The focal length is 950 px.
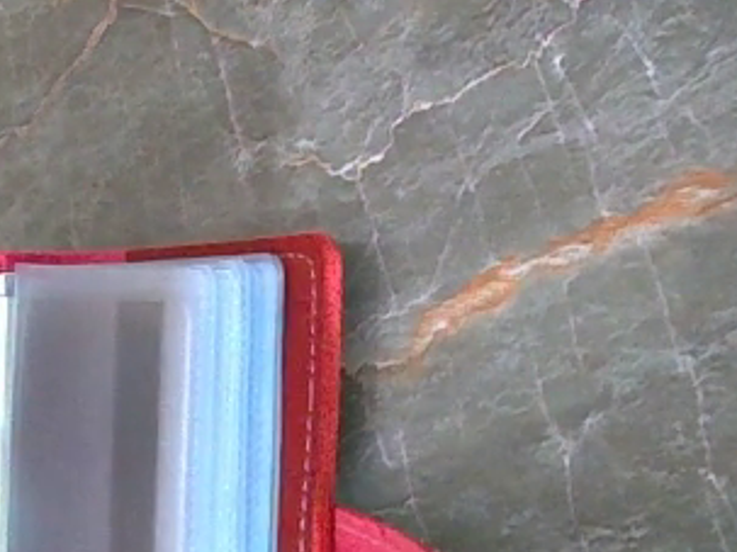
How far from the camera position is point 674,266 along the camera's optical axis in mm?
118

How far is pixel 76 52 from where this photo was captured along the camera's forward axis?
0.679ft

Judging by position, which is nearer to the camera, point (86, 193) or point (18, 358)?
point (18, 358)

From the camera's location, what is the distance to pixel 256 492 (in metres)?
0.135

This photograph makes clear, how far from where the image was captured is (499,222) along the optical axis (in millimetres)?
136

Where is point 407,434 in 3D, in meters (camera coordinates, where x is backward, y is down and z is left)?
(-0.145, 0.024, -0.006)

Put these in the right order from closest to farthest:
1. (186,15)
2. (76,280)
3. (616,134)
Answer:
(616,134) → (76,280) → (186,15)

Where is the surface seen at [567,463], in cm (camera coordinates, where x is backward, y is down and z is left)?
(-12.6, 2.5, -2.7)

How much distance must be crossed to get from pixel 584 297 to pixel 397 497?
44mm

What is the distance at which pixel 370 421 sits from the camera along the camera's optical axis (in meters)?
0.150

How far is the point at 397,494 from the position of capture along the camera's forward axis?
0.145 m

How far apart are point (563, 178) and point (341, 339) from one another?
0.133ft

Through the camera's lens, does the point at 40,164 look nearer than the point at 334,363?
No

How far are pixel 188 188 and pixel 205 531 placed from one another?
71 millimetres

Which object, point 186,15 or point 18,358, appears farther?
point 186,15

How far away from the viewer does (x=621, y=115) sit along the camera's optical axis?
124mm

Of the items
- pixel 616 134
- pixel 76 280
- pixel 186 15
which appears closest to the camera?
pixel 616 134

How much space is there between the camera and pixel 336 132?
0.517 ft

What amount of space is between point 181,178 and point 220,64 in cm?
2.2

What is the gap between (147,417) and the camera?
13.6 cm

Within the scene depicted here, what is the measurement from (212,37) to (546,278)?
83 millimetres

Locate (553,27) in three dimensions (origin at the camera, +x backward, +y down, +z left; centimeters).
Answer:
(-13.2, -3.5, -2.6)

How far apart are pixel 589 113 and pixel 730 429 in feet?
0.151
